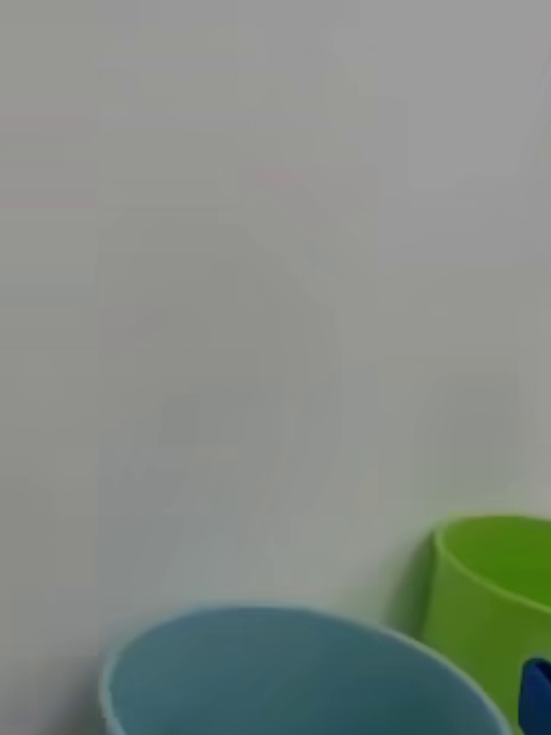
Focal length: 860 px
From where the picture was taken, pixel (167, 372) is about 14.0 inches away.
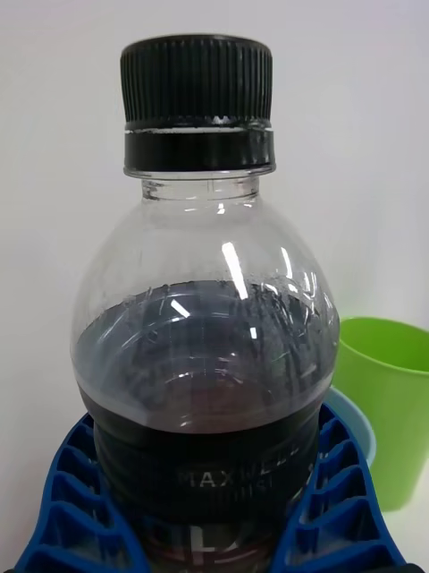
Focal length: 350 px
From where the picture was taken, pixel (404, 132) is about 17.5 inches away.
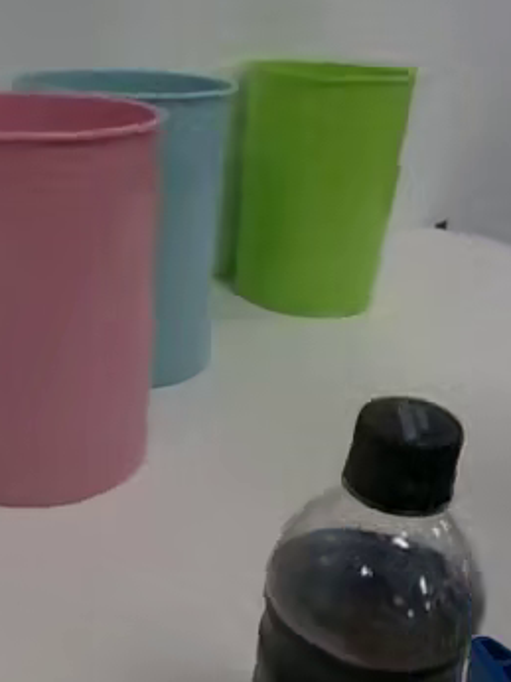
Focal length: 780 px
From where the picture was taken, pixel (180, 637) is about 14.8 inches away.
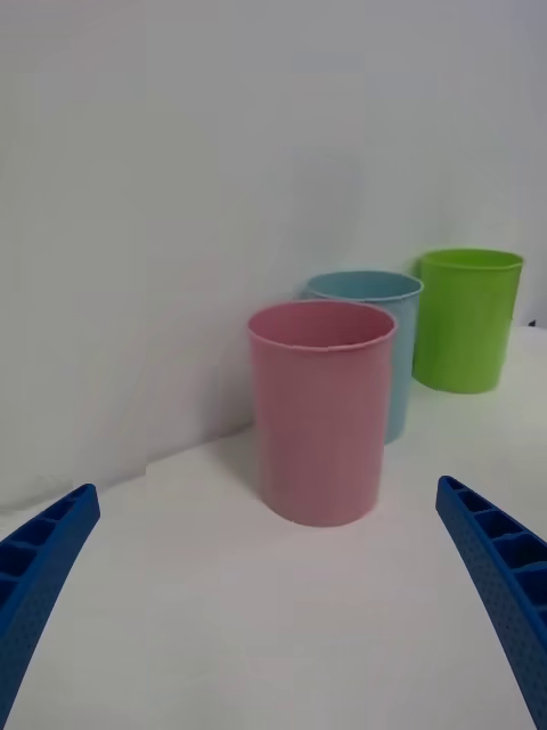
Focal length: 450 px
From where the picture was taken, pixel (312, 509) is about 19.8 inches away.
